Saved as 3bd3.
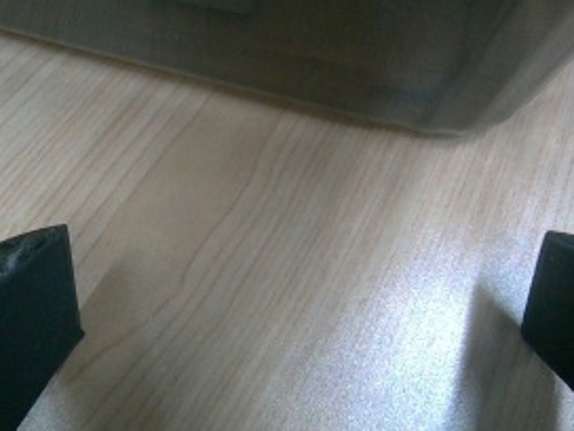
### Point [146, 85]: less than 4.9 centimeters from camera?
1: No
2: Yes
1

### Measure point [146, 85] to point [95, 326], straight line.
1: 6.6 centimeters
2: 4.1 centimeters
1

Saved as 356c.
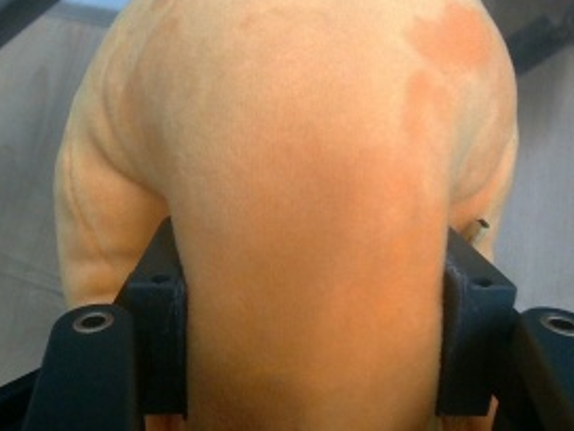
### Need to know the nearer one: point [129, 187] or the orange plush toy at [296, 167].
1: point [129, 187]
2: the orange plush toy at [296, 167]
2

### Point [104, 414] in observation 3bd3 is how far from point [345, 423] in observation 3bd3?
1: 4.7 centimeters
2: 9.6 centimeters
1

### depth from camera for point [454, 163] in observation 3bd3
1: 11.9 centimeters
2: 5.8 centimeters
1

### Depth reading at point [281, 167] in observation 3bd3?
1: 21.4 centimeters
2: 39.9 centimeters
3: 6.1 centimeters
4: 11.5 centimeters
4

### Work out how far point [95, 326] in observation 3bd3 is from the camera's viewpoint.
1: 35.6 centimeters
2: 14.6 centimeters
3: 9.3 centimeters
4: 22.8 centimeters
3

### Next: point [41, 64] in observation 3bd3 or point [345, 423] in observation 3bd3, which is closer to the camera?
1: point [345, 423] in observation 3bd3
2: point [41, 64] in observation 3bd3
1

